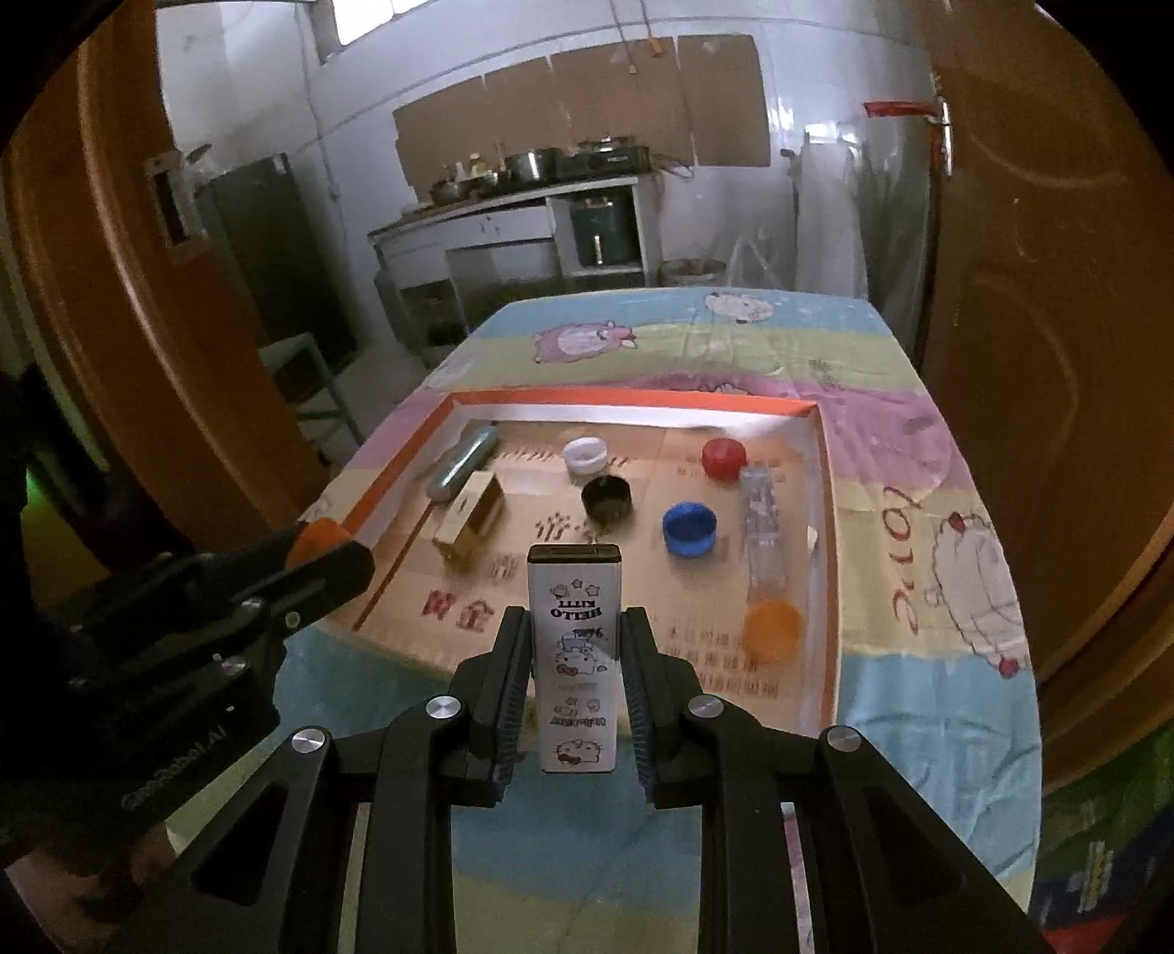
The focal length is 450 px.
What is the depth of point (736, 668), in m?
0.196
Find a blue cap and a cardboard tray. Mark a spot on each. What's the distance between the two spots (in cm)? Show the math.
Blue cap: at (690, 529), depth ≈ 24.2 cm
Cardboard tray: at (821, 470), depth ≈ 25.0 cm
Offset in the image plane ≈ 9.5 cm
Depth offset = 25.0 - 24.2 = 0.8 cm
Total distance = √(offset in the image plane² + depth offset²) = √(9.5² + 0.8²) = 9.5 cm
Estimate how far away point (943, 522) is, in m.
0.224
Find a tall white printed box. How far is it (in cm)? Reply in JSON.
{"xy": [574, 660], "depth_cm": 11.8}
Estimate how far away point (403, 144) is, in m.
1.689
